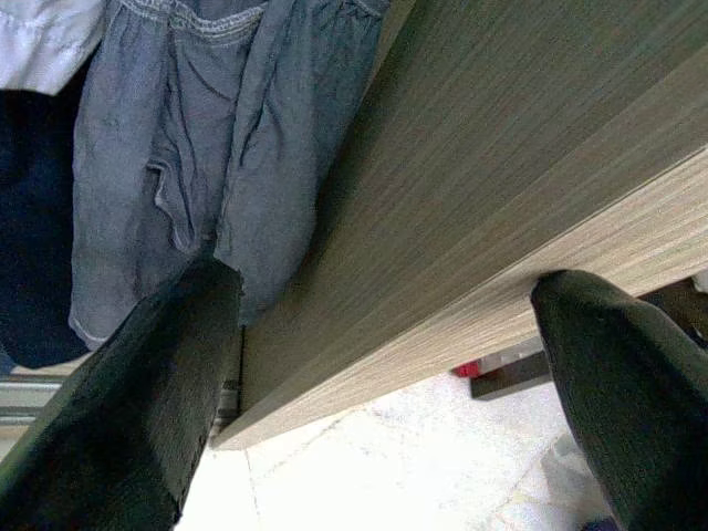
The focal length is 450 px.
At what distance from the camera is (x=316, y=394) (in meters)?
0.233

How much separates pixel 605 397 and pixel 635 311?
1.5 cm

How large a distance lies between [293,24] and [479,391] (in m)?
0.700

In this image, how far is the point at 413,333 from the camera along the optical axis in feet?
0.429

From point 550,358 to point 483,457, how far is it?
76.7cm

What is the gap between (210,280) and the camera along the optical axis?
8.4 cm

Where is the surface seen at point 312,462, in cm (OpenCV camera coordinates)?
(-6.0, 28.9, 64.0)

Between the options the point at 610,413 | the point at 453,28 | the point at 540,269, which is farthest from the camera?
the point at 453,28

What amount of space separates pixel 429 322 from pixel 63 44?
16.6 centimetres

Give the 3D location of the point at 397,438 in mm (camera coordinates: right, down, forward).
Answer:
(69, 281, 709)

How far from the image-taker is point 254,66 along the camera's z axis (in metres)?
0.190

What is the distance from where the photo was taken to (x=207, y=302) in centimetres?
7.9

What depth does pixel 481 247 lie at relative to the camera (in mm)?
99

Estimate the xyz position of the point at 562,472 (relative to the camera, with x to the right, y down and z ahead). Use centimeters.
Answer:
(38.7, 39.1, 82.2)

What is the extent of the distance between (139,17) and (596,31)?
0.157 metres

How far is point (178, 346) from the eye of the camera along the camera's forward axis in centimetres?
6.6

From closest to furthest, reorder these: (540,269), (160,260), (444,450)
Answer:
(540,269) < (160,260) < (444,450)

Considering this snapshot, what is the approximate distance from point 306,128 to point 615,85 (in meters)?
0.152

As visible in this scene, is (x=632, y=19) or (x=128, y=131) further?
(x=128, y=131)

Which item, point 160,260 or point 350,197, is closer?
point 350,197

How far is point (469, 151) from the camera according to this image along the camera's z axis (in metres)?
0.119

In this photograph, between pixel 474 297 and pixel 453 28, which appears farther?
pixel 453 28

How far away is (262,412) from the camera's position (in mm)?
308
